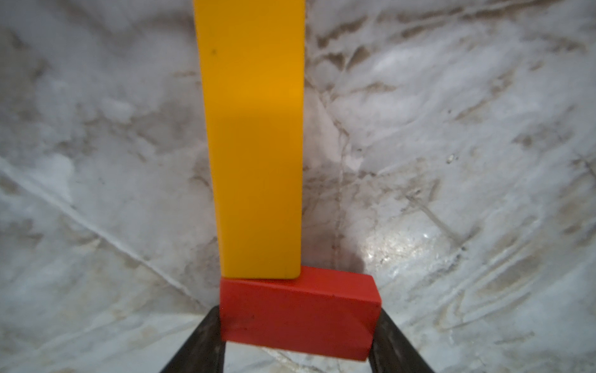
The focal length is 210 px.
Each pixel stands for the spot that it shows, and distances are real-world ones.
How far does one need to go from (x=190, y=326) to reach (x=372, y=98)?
0.128 m

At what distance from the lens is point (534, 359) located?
0.358 ft

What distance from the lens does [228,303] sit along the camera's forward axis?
0.266 ft

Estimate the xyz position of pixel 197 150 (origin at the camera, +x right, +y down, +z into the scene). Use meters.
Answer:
(-0.040, -0.013, 0.084)

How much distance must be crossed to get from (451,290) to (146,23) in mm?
158

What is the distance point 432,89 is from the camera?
0.258 ft

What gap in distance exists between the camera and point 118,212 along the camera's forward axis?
0.090 metres

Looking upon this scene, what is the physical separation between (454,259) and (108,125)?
5.98 inches

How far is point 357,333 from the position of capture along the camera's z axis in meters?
0.081

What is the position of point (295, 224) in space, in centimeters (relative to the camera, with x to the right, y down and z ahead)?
(-0.1, 1.3, 7.4)

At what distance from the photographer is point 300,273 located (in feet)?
0.280

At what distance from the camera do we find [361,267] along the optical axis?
0.314ft

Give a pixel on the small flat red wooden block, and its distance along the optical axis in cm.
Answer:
[302, 302], 7.9 cm

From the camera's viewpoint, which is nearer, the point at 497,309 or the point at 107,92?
the point at 107,92

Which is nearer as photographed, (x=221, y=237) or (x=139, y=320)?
(x=221, y=237)

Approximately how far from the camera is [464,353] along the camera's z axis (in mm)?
108

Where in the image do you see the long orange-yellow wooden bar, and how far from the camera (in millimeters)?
(256, 137), 67 millimeters
